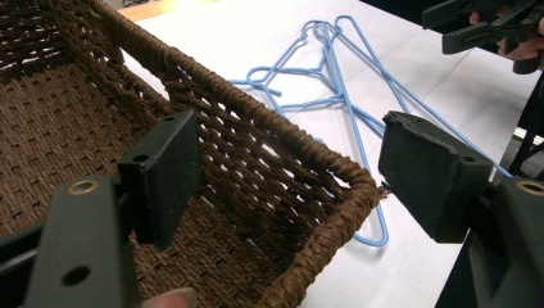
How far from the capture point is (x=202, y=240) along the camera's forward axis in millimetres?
206

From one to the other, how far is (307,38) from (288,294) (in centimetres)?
43.2

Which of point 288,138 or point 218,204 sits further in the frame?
point 218,204

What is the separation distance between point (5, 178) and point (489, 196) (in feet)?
1.01

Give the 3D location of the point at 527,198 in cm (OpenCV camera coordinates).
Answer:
(6.0, 1.0, 6.5)

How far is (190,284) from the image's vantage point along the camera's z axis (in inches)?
7.27

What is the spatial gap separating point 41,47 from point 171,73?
24.1 centimetres

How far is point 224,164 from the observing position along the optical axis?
182 millimetres

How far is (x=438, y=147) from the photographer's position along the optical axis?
0.08 m

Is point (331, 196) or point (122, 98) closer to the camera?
point (331, 196)

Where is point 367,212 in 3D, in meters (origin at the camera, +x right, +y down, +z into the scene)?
(0.036, 0.022, 0.106)

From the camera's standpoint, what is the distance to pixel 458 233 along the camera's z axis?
0.273 ft

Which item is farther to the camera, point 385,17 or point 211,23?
point 385,17

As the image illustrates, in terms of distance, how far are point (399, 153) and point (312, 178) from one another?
4.2cm

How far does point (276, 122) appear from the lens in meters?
0.13

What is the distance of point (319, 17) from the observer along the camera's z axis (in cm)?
50.6

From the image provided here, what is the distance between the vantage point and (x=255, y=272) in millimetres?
195

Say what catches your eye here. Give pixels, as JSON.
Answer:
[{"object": "hangers", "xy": [330, 63]}]
